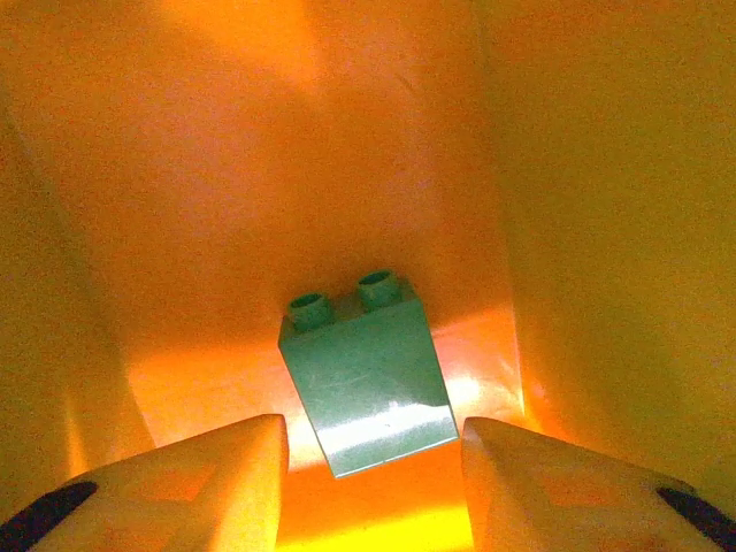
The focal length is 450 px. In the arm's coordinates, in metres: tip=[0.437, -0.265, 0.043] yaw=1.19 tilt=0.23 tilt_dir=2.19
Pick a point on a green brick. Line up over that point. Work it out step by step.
Green brick: pixel (368, 374)
Going straight down, the gripper lands at: (371, 426)
Offset right in the picture: about -0.001 m
Offset up in the picture: about 0.013 m
Picture right, in the arm's axes = (cos(yaw), sin(yaw)) = (cos(1.19), sin(1.19)) = (0.372, 0.928)
Picture up, in the arm's axes = (-sin(yaw), cos(yaw)) = (-0.928, 0.372)
Move = offset right * picture right + offset up * picture up = -0.001 * (0.372, 0.928) + 0.013 * (-0.928, 0.372) = (-0.012, 0.004) m
New position = tip + move = (0.437, -0.265) + (-0.012, 0.004) = (0.425, -0.261) m
Length of the move = sqrt((-0.012)^2 + 0.004^2) = 0.013 m
Lined up already (within 0.02 m)? 0.013 < 0.02, so yes
